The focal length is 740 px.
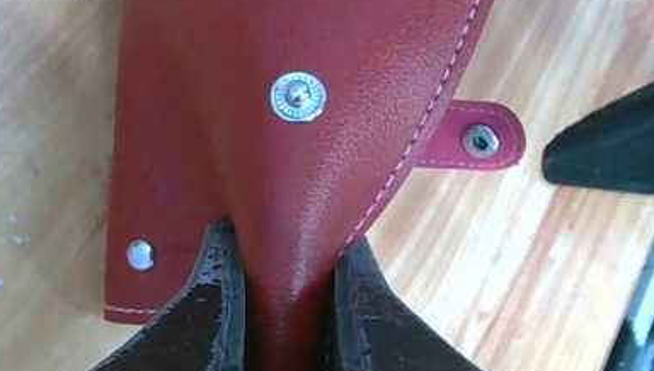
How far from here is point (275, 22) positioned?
125mm

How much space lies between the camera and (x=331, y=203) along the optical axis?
12.2cm

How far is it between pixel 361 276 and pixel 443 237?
13.2 centimetres

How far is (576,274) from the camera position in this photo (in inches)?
11.46

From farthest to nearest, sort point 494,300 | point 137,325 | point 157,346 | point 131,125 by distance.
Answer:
point 494,300, point 137,325, point 131,125, point 157,346

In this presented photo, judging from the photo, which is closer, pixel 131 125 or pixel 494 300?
pixel 131 125

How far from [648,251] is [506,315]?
0.101 m

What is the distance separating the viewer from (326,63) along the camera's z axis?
12.3 centimetres

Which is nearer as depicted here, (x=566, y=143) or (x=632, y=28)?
(x=566, y=143)

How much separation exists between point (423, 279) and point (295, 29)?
132 mm

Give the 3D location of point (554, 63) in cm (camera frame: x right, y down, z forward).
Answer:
(8.7, -4.7, 28.4)

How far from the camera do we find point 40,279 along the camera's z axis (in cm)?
16.1

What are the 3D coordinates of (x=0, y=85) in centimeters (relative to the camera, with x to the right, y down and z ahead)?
(-7.1, -2.2, 15.6)

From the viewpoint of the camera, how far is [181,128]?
5.63 inches

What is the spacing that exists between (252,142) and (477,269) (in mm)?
149

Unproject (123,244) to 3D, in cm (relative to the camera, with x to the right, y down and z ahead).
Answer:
(-4.4, 1.2, 15.6)

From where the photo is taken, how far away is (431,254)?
24.0cm

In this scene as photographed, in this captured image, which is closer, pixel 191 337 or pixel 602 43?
pixel 191 337

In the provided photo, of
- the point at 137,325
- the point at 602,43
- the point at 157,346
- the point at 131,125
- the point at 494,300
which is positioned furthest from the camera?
the point at 602,43

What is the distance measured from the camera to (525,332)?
10.65 inches

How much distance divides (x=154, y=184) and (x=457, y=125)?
0.221ft

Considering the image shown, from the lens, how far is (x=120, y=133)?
15.6 centimetres

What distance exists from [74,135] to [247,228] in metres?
0.065
